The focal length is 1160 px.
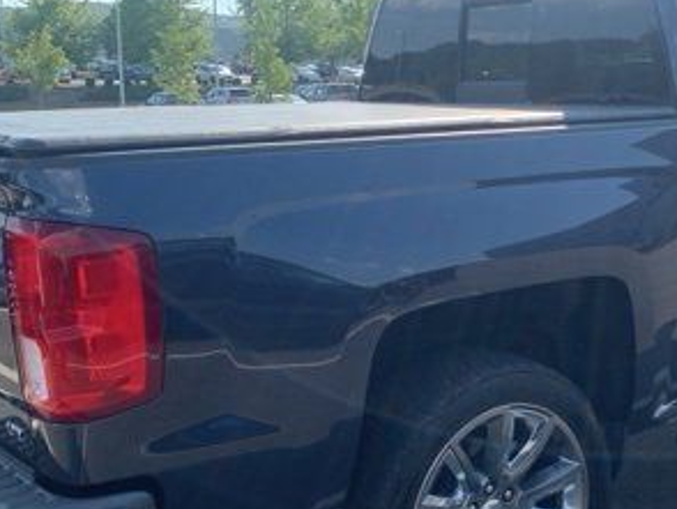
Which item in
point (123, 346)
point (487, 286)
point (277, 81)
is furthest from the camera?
point (277, 81)

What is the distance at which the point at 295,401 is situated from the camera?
8.91 feet

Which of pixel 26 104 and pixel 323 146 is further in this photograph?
pixel 26 104

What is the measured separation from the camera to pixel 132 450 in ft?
8.37

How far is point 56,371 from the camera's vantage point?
2.50 m

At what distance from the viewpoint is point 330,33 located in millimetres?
58737

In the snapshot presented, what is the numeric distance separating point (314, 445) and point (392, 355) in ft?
1.28

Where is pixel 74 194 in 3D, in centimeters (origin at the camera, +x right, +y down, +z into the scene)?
(-53, -12, 246)

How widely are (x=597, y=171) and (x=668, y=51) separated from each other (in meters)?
0.67

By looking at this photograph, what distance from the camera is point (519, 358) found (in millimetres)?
3171

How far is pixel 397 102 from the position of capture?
4.91m

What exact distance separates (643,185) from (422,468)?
1.06 meters

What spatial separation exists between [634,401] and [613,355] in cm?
15

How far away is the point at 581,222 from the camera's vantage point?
3134 millimetres

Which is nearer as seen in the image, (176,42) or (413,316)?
(413,316)

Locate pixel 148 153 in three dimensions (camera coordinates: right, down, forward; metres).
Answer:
(-0.39, -0.21, 2.54)

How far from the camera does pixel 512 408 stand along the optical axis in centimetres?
308

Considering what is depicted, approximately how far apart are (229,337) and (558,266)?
97 cm

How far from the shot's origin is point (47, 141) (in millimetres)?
2499

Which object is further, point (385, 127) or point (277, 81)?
point (277, 81)

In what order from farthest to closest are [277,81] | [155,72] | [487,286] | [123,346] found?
1. [155,72]
2. [277,81]
3. [487,286]
4. [123,346]

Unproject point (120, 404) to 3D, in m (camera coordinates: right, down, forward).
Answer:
(-0.45, 0.32, 2.52)

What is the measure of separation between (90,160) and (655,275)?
1.66 meters
